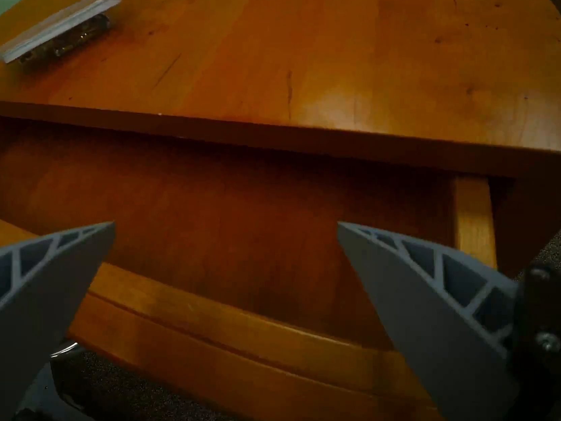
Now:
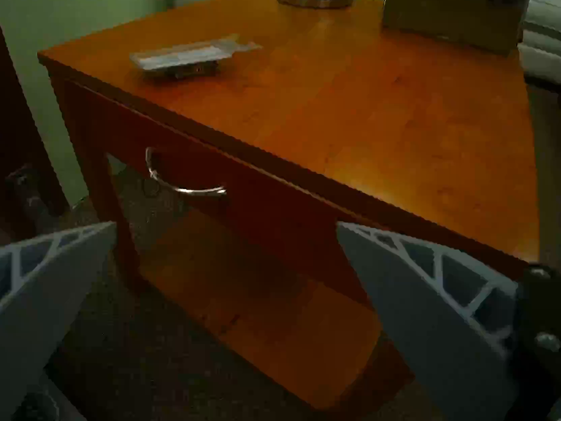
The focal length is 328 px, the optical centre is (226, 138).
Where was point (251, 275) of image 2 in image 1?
hidden
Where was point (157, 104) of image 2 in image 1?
[35, 102]
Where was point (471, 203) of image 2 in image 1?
[514, 93]
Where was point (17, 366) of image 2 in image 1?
on the gripper
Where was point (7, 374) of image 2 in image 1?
on the gripper
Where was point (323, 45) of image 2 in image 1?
out of view
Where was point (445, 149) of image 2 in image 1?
[443, 26]
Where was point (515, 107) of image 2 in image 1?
out of view
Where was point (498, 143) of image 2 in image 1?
out of view
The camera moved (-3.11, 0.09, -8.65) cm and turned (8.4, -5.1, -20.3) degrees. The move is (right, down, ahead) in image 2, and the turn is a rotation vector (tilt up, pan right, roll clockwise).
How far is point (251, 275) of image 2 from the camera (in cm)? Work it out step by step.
In image 1: hidden, so can't triangulate
Depth by eye ≈ 70.2 cm
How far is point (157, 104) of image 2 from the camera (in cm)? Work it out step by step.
In image 1: (35, 102)
Lens distortion: too large to triangulate
Depth by eye ≈ 30.9 cm
